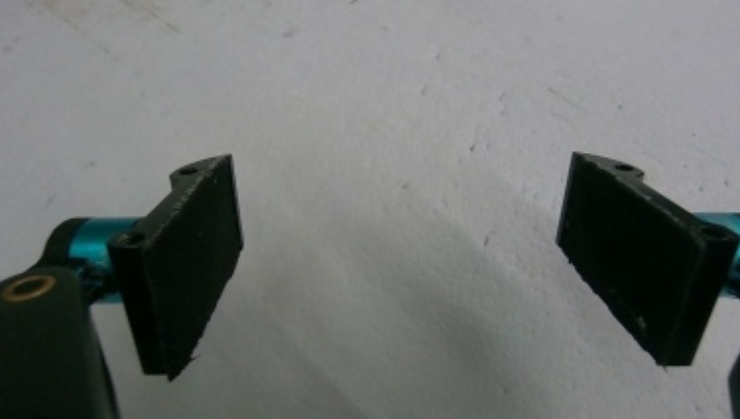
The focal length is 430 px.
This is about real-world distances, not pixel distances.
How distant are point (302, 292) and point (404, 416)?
3.9cm

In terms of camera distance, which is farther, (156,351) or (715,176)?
(715,176)

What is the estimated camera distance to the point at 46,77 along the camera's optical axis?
5.38 inches

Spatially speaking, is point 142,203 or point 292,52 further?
point 292,52

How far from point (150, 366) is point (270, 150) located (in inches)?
2.96

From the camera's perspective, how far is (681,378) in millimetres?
110

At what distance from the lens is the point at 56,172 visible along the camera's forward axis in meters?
0.121

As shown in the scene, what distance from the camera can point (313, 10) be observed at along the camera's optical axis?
164mm

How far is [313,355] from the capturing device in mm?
104

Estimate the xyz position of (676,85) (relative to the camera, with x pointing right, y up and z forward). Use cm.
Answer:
(11.7, 4.8, 16.3)

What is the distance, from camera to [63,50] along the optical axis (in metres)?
0.143

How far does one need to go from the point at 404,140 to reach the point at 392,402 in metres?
0.077

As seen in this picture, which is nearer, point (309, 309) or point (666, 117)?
point (309, 309)

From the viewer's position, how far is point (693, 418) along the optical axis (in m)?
0.106

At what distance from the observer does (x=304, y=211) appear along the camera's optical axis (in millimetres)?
122

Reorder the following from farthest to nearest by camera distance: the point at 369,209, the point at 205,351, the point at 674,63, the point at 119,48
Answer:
1. the point at 674,63
2. the point at 119,48
3. the point at 369,209
4. the point at 205,351

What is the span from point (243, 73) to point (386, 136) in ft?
0.179

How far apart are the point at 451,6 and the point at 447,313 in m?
0.126

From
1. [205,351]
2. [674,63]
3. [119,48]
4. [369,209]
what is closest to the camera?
[205,351]

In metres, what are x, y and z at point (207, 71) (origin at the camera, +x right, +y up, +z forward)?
(-0.055, 0.047, 0.144)

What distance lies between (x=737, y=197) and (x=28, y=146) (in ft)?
0.729

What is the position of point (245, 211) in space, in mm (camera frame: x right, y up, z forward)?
(-35, -1, 121)

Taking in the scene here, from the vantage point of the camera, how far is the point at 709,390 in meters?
0.110
